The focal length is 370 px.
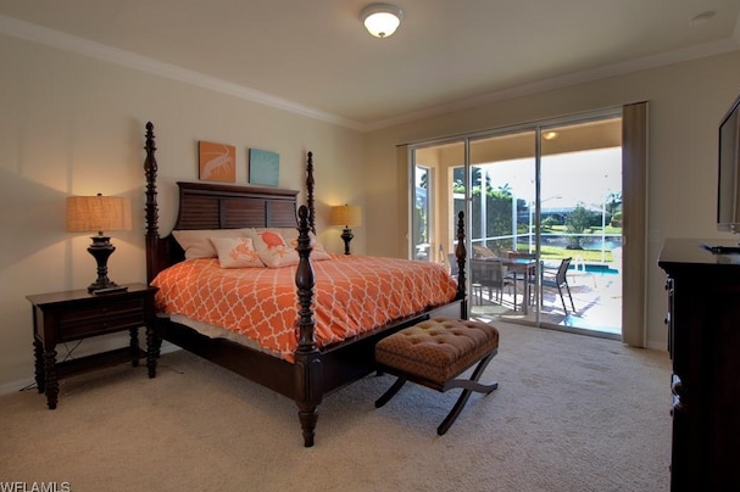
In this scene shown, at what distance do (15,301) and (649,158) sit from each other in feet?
18.1

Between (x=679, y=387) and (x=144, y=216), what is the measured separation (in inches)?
155

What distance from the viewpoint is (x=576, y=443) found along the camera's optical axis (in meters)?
2.04

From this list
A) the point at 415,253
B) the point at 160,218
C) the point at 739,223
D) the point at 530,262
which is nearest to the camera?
the point at 739,223

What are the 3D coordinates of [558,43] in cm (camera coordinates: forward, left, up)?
(311, -161, 173)

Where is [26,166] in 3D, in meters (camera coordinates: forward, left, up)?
(2.86, 2.61, 0.61)

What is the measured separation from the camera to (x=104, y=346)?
3.27m

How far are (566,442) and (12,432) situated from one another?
10.6 ft

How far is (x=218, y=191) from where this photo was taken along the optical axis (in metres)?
3.96

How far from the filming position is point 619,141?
382 cm

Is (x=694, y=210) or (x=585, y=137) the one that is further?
(x=585, y=137)

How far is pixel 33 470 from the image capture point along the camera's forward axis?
6.27ft

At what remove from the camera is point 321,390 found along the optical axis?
7.02 feet

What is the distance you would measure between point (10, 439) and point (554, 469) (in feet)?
9.93

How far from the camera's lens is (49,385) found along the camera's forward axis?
8.21 feet

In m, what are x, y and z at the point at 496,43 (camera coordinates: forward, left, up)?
(3.10, -1.08, 1.72)

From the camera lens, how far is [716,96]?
3.17 metres

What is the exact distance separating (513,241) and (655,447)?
2804 millimetres

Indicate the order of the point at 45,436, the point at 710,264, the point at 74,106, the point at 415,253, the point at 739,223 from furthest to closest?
the point at 415,253 → the point at 74,106 → the point at 45,436 → the point at 739,223 → the point at 710,264

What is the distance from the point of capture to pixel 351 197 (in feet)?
18.4

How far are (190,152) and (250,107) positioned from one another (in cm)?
91

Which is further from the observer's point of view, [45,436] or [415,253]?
[415,253]

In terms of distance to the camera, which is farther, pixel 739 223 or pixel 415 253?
pixel 415 253
